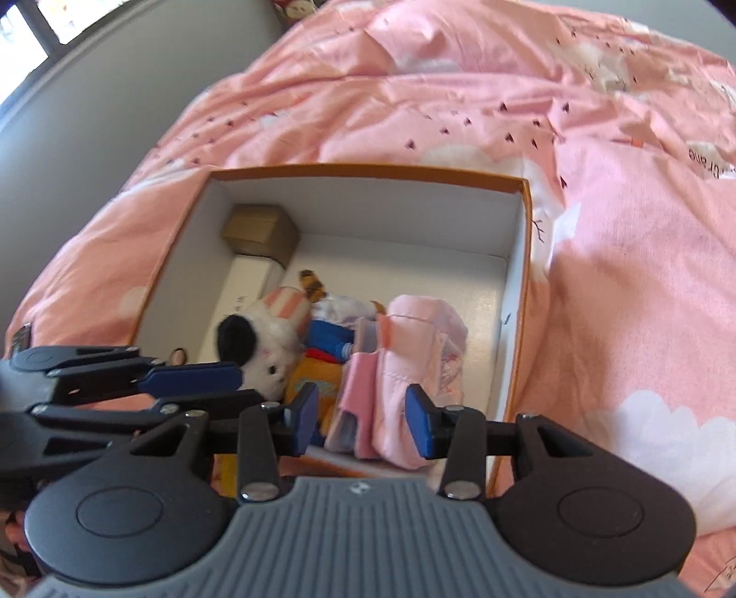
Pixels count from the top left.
Find the distance between point (528, 37) and the camera. Use meters. Leave out the unit.
Answer: 0.390
Find the distance between point (394, 535) and the camera. Use meters. Leave out the unit.
Answer: 0.043
Find the distance between point (227, 401) and the camera. Use meters. Leave out the unit.
Answer: 0.145
